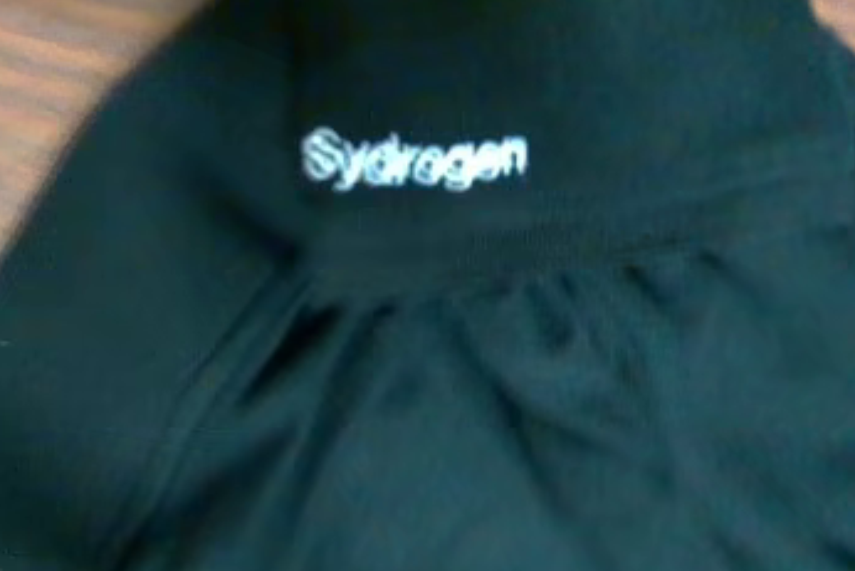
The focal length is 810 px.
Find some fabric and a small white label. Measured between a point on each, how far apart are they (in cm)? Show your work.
Fabric: at (646, 406), depth ≈ 23.3 cm
Small white label: at (381, 164), depth ≈ 17.8 cm
Offset across the image ≈ 9.4 cm
Depth offset = 23.3 - 17.8 = 5.5 cm
Distance = √(offset across the image² + depth offset²) = √(9.4² + 5.5²) = 10.9 cm
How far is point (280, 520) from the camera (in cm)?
22.1
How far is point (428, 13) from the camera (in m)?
0.182
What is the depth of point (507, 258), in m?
0.192
